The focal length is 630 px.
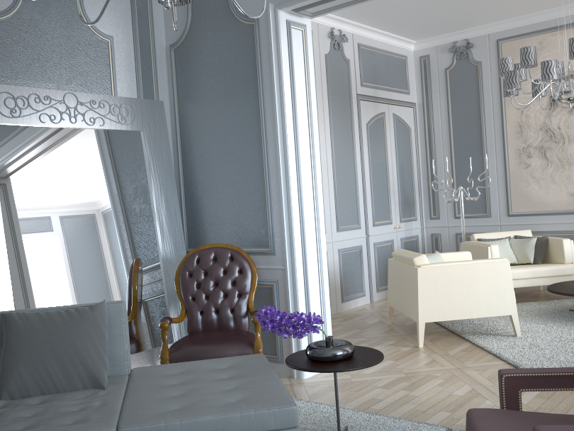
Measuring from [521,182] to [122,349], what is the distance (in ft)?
16.3

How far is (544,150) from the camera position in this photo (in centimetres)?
629

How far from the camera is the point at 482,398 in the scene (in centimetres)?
318

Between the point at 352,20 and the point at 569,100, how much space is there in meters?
2.20

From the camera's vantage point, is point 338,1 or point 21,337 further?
point 338,1

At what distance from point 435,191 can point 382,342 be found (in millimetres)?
2444

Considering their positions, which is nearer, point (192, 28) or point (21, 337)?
point (21, 337)

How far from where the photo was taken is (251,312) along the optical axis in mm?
3685

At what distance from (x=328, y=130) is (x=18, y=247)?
321cm

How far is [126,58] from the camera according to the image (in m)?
4.06

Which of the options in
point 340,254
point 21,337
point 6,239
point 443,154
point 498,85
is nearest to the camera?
point 21,337

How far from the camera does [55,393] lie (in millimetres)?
2448

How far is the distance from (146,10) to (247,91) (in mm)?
988

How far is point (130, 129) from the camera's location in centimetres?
399

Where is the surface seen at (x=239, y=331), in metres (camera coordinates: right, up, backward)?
(-0.27, -0.67, -3.64)

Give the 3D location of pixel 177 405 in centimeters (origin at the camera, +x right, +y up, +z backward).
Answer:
(-39, -68, -223)

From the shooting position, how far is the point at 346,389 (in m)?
3.48

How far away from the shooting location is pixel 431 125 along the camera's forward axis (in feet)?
23.1

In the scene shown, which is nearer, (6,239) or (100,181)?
(6,239)

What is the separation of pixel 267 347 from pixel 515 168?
3.81 m

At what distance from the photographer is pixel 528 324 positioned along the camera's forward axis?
15.5 ft

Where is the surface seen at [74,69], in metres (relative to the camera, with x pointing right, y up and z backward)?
(-1.28, 0.88, -3.77)

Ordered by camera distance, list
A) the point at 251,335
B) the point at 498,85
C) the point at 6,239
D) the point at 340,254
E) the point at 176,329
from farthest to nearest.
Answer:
the point at 498,85 → the point at 340,254 → the point at 176,329 → the point at 251,335 → the point at 6,239
